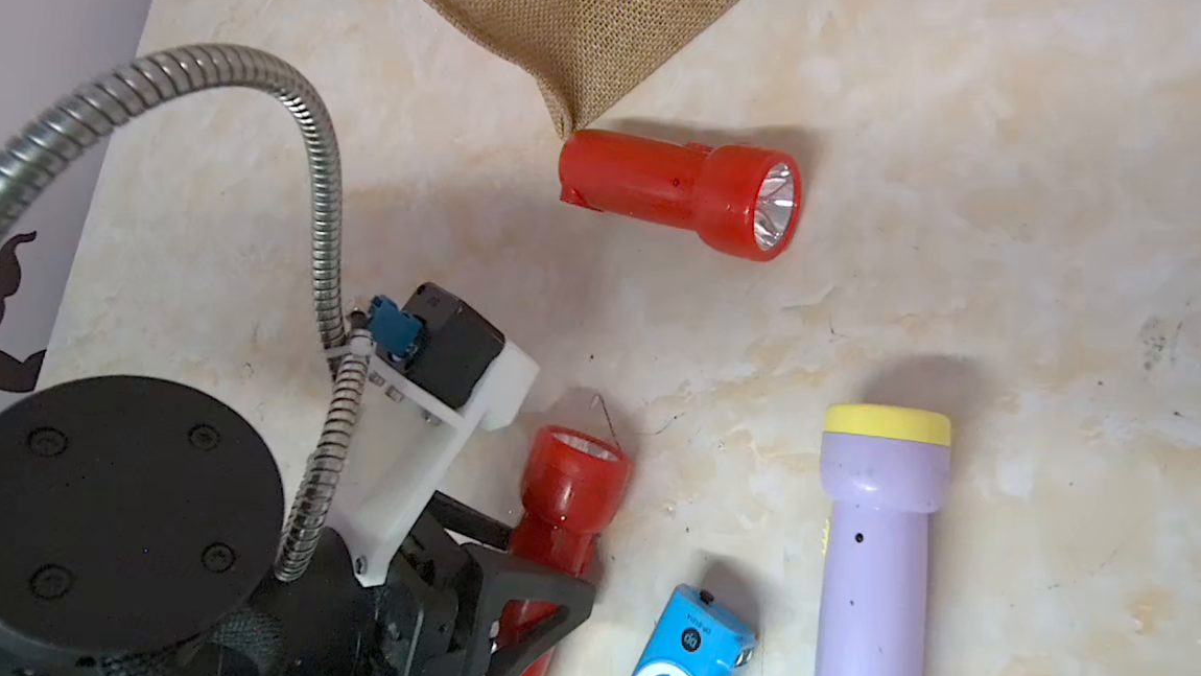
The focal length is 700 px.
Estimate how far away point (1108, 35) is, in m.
0.28
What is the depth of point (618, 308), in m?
0.36
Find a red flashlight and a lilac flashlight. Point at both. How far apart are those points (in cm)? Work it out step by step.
Red flashlight: at (728, 193), depth: about 29.7 cm
Lilac flashlight: at (880, 445), depth: about 24.7 cm
Difference in the image plane: about 10.6 cm
Depth difference = 29.7 - 24.7 = 5.0 cm
Distance = sqrt(difference in the image plane^2 + depth difference^2) = sqrt(10.6^2 + 5.0^2) = 11.7 cm
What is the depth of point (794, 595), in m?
0.29
